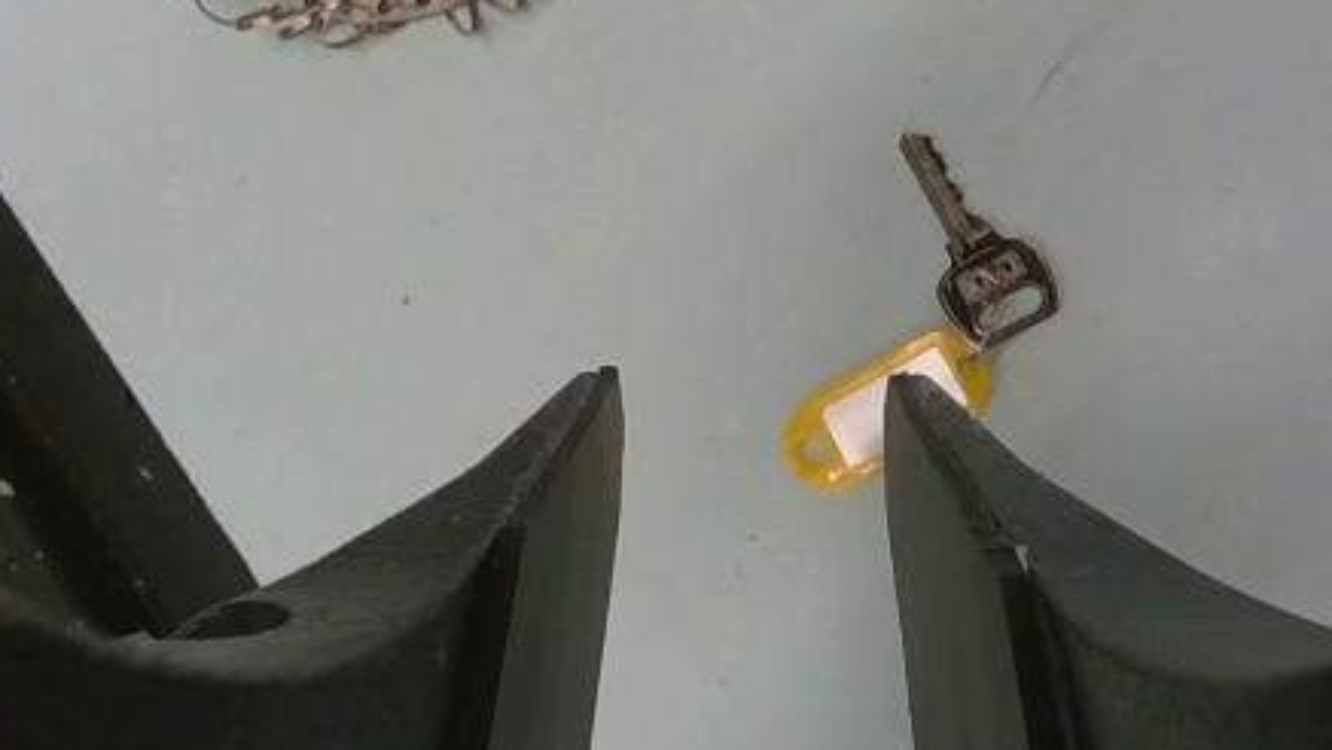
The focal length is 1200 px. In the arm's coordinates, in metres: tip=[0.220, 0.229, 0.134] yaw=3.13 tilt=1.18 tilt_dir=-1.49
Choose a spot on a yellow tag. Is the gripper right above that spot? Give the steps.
Yellow tag: at (839, 425)
Where the gripper would land: (882, 487)
Error right in the picture ≈ -0.008 m
Error up in the picture ≈ 0.014 m
Picture right, in the arm's axes = (cos(yaw), sin(yaw)) = (cos(3.13), sin(3.13)) = (-1.000, 0.012)
Picture up, in the arm's axes = (-sin(yaw), cos(yaw)) = (-0.012, -1.000)
Move = error right · picture right + error up · picture up = -0.008 · (-1.000, 0.012) + 0.014 · (-0.012, -1.000) = (0.008, -0.014) m
Target = tip + move = (0.220, 0.229) + (0.008, -0.014) = (0.228, 0.215) m
Length of the move = √(0.008² + (-0.014)²) = 0.016 m
Lined up (within 0.02 m)? 0.016 < 0.02, so yes
